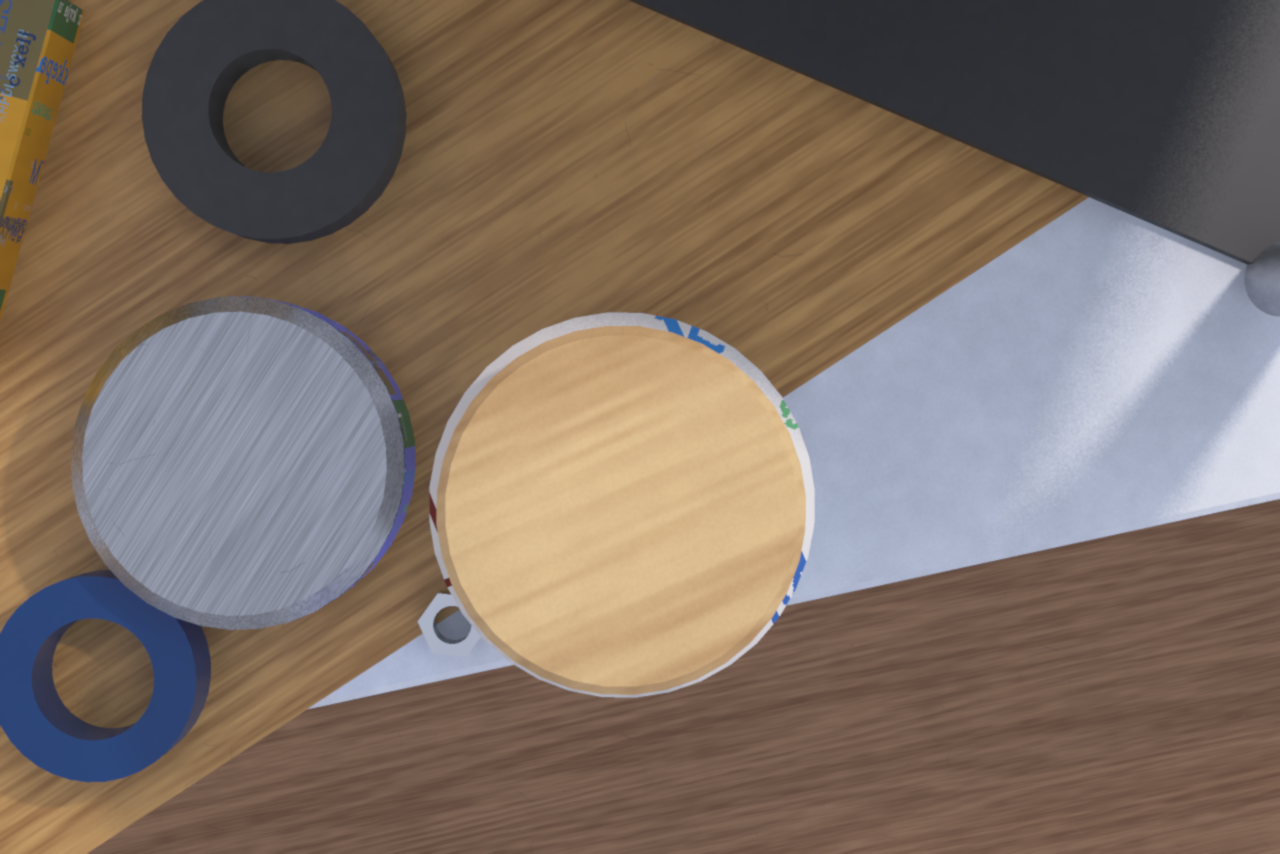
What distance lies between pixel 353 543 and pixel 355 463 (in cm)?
2.0

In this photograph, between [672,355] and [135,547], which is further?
[135,547]

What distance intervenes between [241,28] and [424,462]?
12.3 centimetres

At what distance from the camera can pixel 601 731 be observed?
1.199 meters

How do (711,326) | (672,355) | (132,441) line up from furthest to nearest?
(711,326)
(132,441)
(672,355)

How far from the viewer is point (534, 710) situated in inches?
47.19

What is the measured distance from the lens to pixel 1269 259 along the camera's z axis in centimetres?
53.6

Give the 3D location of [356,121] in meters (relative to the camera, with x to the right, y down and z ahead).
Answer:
(-0.073, -0.079, 0.535)

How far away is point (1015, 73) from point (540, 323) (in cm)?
14.3

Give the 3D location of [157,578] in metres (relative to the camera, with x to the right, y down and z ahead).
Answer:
(-0.122, 0.038, 0.522)

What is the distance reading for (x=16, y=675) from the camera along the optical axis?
0.538 metres

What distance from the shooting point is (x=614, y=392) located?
0.423m

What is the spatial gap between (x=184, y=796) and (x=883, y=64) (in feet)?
2.603

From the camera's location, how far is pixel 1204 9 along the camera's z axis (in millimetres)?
548

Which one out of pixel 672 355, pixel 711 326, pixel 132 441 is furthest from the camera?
pixel 711 326

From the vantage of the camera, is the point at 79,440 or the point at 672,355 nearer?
the point at 672,355

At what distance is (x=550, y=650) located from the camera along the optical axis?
16.71 inches

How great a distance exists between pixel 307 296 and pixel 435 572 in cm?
8.2

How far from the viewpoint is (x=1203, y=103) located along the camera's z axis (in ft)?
1.799

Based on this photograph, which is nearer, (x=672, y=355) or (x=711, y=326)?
(x=672, y=355)

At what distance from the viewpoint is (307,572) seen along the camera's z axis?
0.522 metres

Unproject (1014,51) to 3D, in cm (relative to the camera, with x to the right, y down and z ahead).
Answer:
(9.9, -10.0, 54.8)
